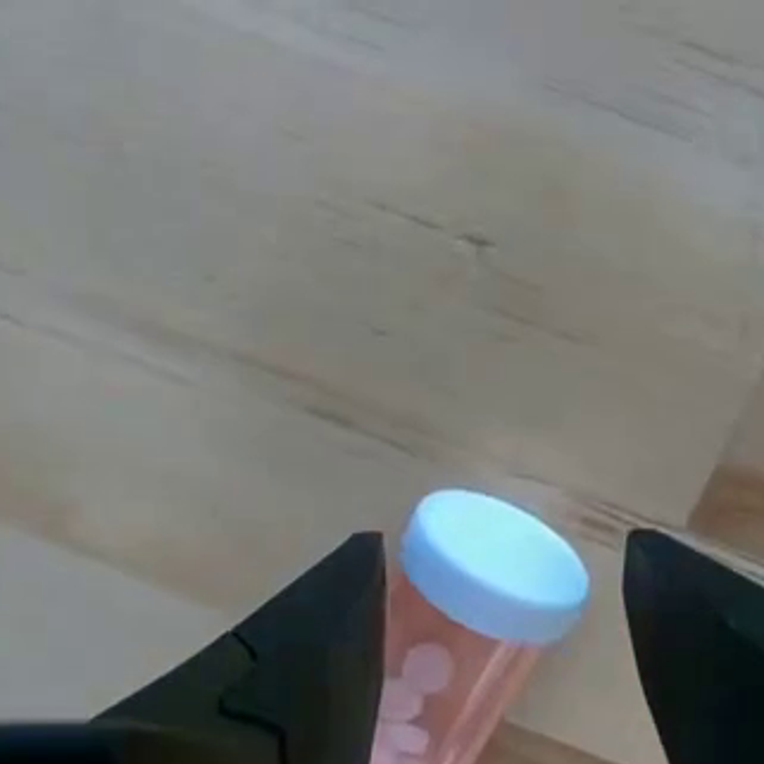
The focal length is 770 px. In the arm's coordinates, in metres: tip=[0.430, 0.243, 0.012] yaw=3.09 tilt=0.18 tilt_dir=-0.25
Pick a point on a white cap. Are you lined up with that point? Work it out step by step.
White cap: at (493, 565)
Where the gripper would land: (518, 558)
Error right in the picture ≈ -0.003 m
Error up in the picture ≈ 0.000 m
Picture right, in the arm's axes = (cos(yaw), sin(yaw)) = (cos(3.09), sin(3.09)) = (-0.999, 0.052)
Picture up, in the arm's axes = (-sin(yaw), cos(yaw)) = (-0.052, -0.999)
Move = error right × picture right + error up × picture up = -0.003 × (-0.999, 0.052) + 0.000 × (-0.052, -0.999) = (0.003, 0.000) m
Target = tip + move = (0.430, 0.243) + (0.003, 0.000) = (0.433, 0.243) m
Length of the move = √(0.003² + 0.000²) = 0.003 m
Lined up (within 0.02 m)? 0.003 < 0.02, so yes
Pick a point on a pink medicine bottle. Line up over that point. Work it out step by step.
Pink medicine bottle: at (465, 643)
Where the gripper would land: (518, 558)
Error right in the picture ≈ -0.008 m
Error up in the picture ≈ -0.016 m
Picture right, in the arm's axes = (cos(yaw), sin(yaw)) = (cos(3.09), sin(3.09)) = (-0.999, 0.052)
Picture up, in the arm's axes = (-sin(yaw), cos(yaw)) = (-0.052, -0.999)
Move = error right × picture right + error up × picture up = -0.008 × (-0.999, 0.052) + (-0.016) × (-0.052, -0.999) = (0.009, 0.016) m
Target = tip + move = (0.430, 0.243) + (0.009, 0.016) = (0.439, 0.259) m
Length of the move = √(0.009² + 0.016²) = 0.018 m
Already lined up (within 0.02 m)? 0.018 < 0.02, so yes
